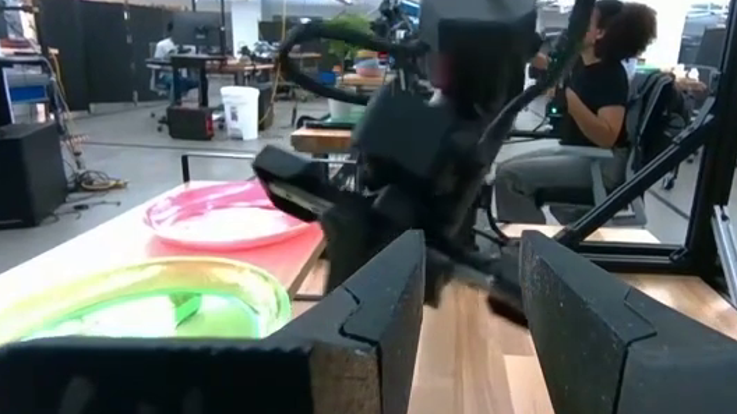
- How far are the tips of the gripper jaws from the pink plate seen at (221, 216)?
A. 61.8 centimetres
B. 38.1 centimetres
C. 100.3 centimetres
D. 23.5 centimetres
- B
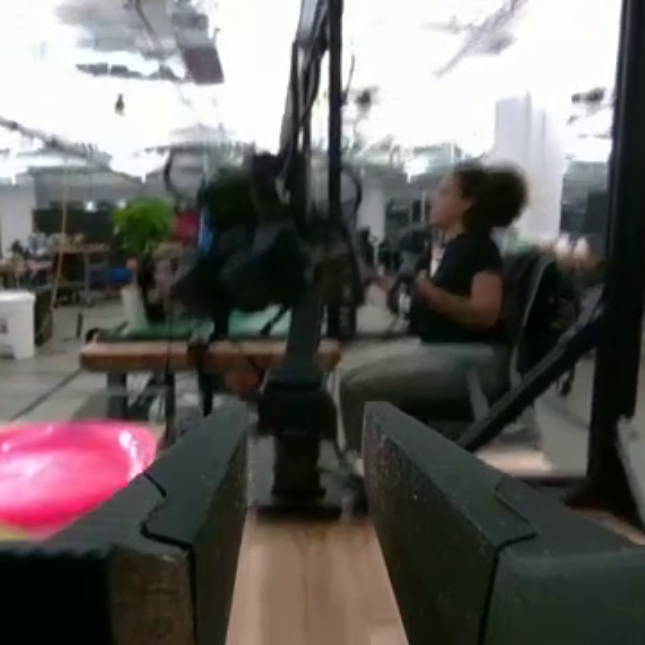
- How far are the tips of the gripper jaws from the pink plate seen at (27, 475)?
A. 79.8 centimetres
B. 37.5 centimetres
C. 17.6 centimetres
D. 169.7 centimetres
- B
